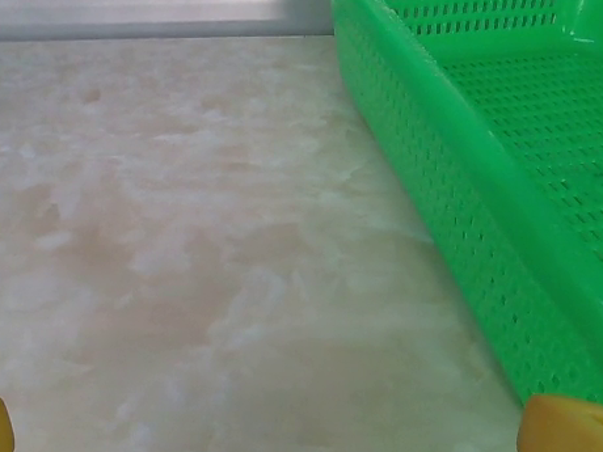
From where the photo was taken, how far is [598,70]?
1.183 feet

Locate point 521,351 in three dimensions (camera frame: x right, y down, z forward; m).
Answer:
(0.068, 0.039, 0.166)

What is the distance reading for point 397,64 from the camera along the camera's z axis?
0.171 metres

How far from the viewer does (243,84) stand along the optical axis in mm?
345

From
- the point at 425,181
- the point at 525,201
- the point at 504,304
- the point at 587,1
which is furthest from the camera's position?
the point at 587,1

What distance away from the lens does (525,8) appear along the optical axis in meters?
0.366

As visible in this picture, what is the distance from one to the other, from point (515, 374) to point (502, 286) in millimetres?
33

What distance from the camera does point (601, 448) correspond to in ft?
0.251

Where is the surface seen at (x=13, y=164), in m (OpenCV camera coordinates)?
(-0.162, -0.035, 0.277)

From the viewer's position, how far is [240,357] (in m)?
0.200

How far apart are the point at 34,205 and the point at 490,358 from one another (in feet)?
0.738

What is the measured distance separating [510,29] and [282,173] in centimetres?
21.1

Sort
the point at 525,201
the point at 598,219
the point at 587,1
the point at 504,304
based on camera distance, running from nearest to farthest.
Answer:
the point at 525,201 < the point at 504,304 < the point at 598,219 < the point at 587,1

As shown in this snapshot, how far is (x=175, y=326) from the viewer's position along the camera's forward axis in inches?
8.18

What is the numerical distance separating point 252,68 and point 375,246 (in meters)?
0.180

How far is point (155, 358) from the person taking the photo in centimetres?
19.7

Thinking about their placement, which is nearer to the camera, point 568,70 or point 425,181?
point 425,181

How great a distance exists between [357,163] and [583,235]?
115 mm

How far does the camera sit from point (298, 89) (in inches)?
13.43

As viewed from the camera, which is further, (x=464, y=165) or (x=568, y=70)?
(x=568, y=70)

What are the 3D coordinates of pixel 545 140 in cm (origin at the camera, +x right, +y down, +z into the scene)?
(13.8, -4.8, 30.3)

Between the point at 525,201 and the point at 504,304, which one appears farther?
the point at 504,304

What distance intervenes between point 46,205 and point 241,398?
0.148 meters
